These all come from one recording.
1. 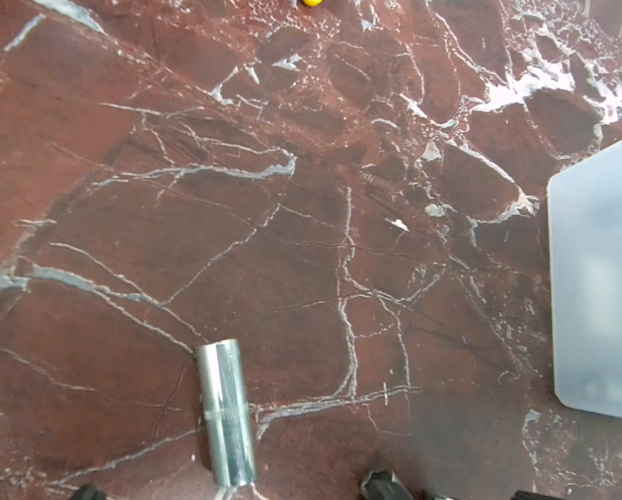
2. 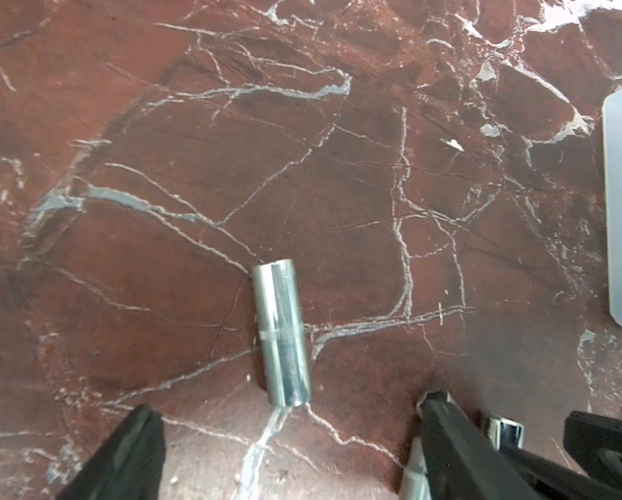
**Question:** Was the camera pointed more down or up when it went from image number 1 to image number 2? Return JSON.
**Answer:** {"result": "down"}

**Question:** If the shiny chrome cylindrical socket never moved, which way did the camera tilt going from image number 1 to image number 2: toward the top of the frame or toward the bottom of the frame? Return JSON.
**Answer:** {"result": "toward the bottom of the frame"}

